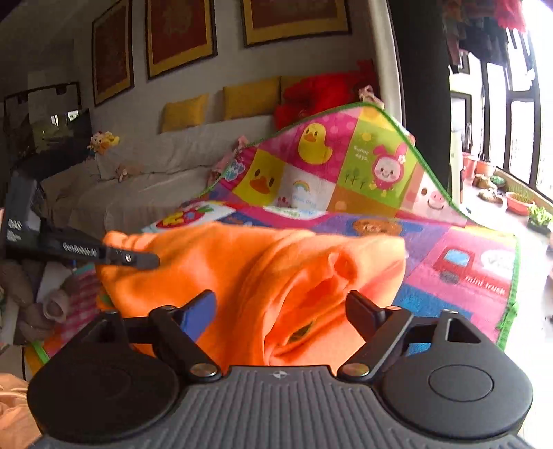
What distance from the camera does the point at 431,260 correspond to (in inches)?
12.25

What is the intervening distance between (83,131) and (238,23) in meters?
1.995

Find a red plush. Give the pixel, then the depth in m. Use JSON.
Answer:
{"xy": [321, 93], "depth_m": 1.064}

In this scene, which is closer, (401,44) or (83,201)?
(401,44)

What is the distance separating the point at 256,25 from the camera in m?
1.272

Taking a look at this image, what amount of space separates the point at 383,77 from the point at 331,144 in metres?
0.520

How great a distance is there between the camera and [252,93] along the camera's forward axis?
143.3 cm

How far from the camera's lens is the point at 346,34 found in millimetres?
1158

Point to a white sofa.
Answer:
(156, 180)

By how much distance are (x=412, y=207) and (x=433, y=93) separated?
737mm

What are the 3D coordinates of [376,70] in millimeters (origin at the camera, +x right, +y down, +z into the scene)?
(418, -701, 887)

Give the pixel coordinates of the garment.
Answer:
[270, 276]

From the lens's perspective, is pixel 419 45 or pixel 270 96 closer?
pixel 419 45

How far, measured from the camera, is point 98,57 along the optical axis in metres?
1.675

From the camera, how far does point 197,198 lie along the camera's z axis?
99.8cm

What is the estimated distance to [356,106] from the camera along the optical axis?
0.625 metres

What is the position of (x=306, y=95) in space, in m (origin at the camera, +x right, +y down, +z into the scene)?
(0.131, -0.684, 1.140)

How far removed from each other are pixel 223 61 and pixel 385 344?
1.900 metres

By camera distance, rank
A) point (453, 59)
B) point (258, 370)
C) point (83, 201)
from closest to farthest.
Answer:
point (258, 370) → point (83, 201) → point (453, 59)

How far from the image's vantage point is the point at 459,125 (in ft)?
9.104
